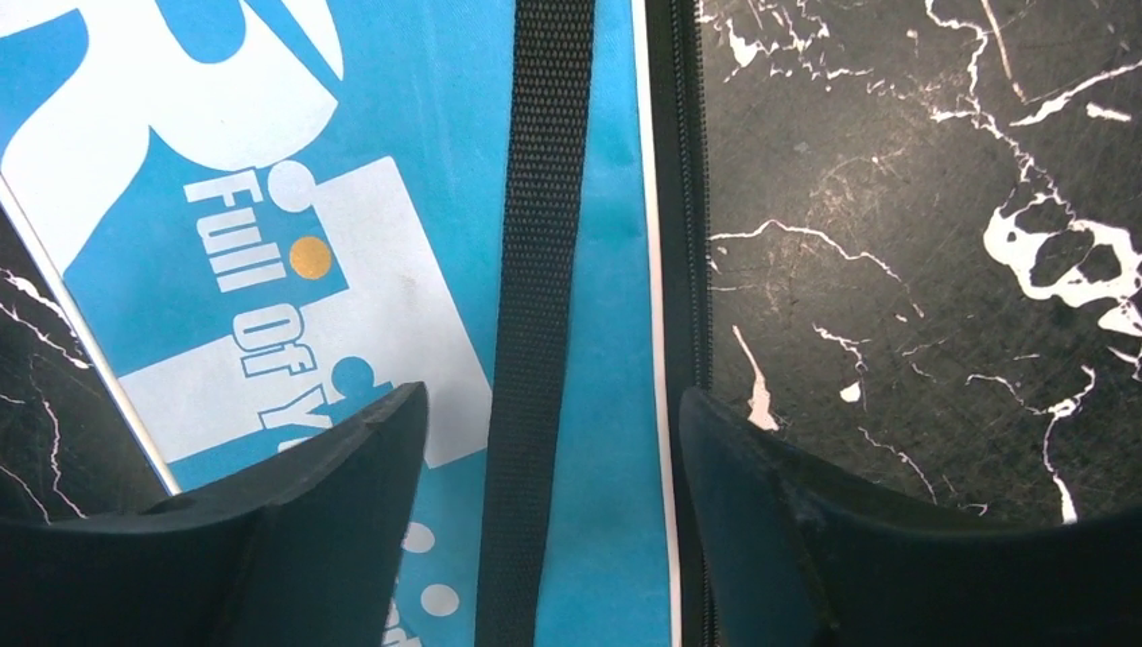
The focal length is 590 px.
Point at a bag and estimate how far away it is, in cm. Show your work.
Position in the image: (271, 154)
Endpoints: (72, 324), (708, 321)
Size in pixels = sqrt((708 - 72)**2 + (324 - 321)**2) = 636 px
Physical size ~ 17.4 cm
Depth = focal length * physical size / size in pixels = 590 * 17.4 / 636 = 16.1 cm
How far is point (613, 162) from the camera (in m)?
0.143
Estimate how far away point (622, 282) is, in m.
0.151
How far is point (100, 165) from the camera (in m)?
0.149
